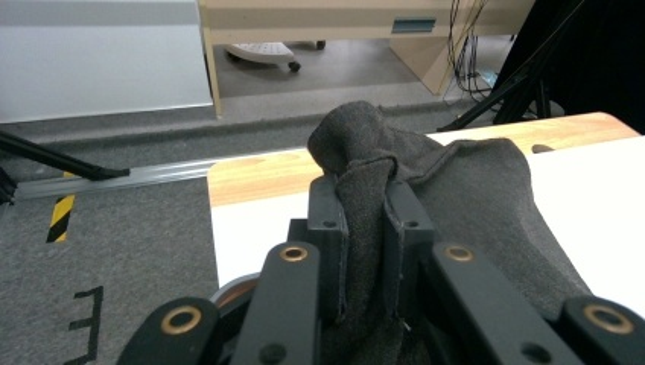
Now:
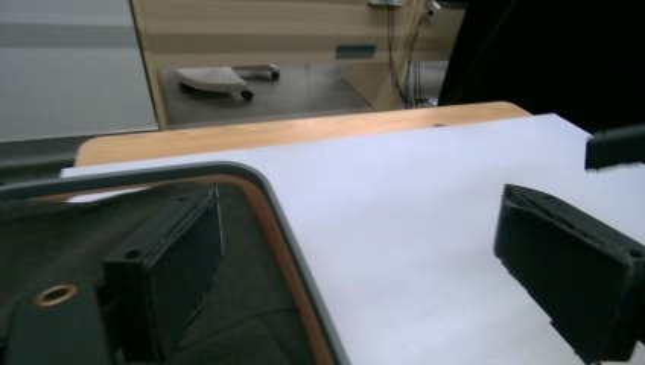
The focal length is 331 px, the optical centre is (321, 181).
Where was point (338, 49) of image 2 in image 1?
[396, 23]
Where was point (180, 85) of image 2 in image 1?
[227, 55]
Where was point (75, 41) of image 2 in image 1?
[138, 19]
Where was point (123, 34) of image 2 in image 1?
[186, 10]
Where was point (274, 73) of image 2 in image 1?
[320, 42]
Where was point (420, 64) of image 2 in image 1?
[479, 37]
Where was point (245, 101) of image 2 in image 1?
[292, 72]
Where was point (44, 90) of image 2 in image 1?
[109, 67]
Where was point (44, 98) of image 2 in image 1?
[109, 75]
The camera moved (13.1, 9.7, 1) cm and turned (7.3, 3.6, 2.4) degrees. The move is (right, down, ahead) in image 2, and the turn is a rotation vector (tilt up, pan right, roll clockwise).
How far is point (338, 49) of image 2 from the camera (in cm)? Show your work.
In image 1: (396, 23)
Lens distortion: small
Corrected for the turn = (396, 23) rotated by (-7.3, -3.6, -2.4) degrees = (366, 71)
Disparity in x = 366 - 338 = 28 px
Pixels from centre = 366 - 321 = 45 px
Depth = (focal length * move right - pixels from centre * move ahead) / disparity = (331 * 13.1 - 45 * 1) / 28 = (4336.1 - 45) / 28 = 4291.1 / 28 = 153.3 cm
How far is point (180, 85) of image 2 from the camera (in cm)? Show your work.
In image 1: (227, 55)
Lens distortion: small
Corrected for the turn = (227, 55) rotated by (-7.3, -3.6, -2.4) degrees = (204, 104)
Disparity in x = 204 - 180 = 24 px
Pixels from centre = 204 - 321 = -117 px
Depth = (focal length * move right - pixels from centre * move ahead) / disparity = (331 * 13.1 - (-117) * 1) / 24 = (4336.1 - (-117)) / 24 = 4453.1 / 24 = 185.5 cm
